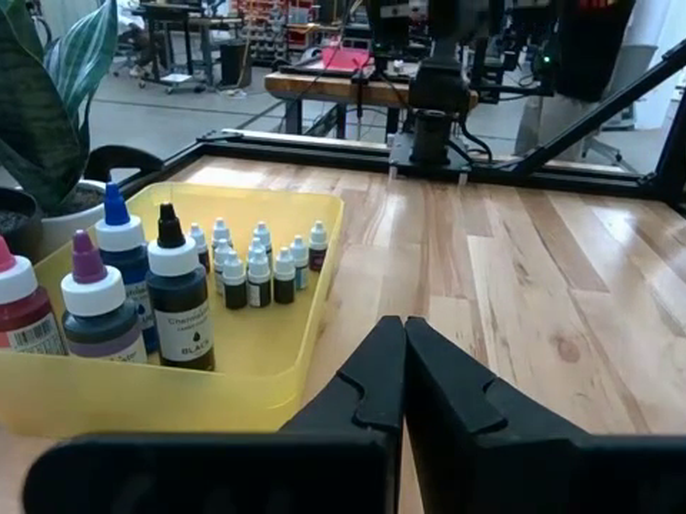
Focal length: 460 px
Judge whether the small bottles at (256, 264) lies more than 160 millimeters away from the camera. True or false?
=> true
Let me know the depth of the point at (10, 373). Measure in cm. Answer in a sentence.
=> The range from the camera to the point at (10, 373) is 23.3 centimeters.
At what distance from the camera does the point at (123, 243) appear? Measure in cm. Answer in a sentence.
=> The estimated depth of the point at (123, 243) from the camera is 29.0 centimeters.
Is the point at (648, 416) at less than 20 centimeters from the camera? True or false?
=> false
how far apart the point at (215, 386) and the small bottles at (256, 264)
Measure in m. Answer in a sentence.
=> From the point at (215, 386) to the small bottles at (256, 264) it is 0.164 meters.
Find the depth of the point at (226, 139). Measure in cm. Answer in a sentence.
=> Relative to the camera, the point at (226, 139) sits at a depth of 82.6 centimeters.
